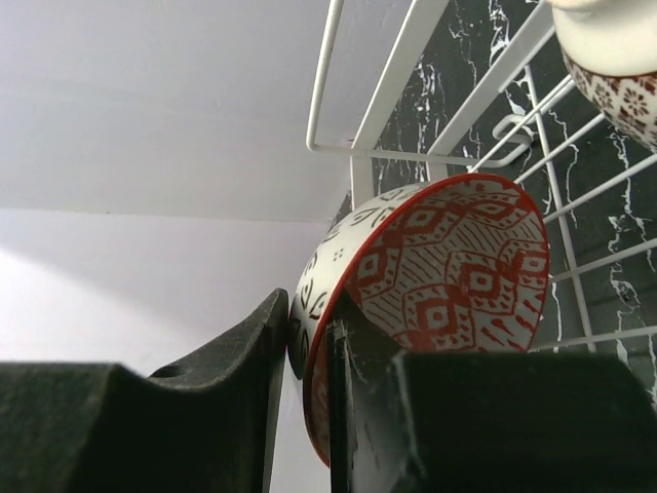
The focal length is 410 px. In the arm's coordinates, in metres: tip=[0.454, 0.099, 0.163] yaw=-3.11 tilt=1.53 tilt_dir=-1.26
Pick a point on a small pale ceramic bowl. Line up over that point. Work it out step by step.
Small pale ceramic bowl: at (441, 261)
Going straight down, the gripper lands at: (643, 310)
Gap right in the image ≈ -0.012 m
Gap up in the image ≈ 0.021 m
Image right, in the arm's axes = (cos(yaw), sin(yaw)) = (cos(-3.11), sin(-3.11)) = (-1.000, -0.032)
Image up, in the arm's axes = (-sin(yaw), cos(yaw)) = (0.032, -1.000)
Move = gap right × image right + gap up × image up = -0.012 × (-1.000, -0.032) + 0.021 × (0.032, -1.000) = (0.013, -0.021) m
Target = tip + move = (0.454, 0.099) + (0.013, -0.021) = (0.467, 0.078) m
Length of the move = √(0.013² + (-0.021)²) = 0.025 m
Lined up to begin with (within 0.02 m)? 0.025 ≥ 0.02, so no
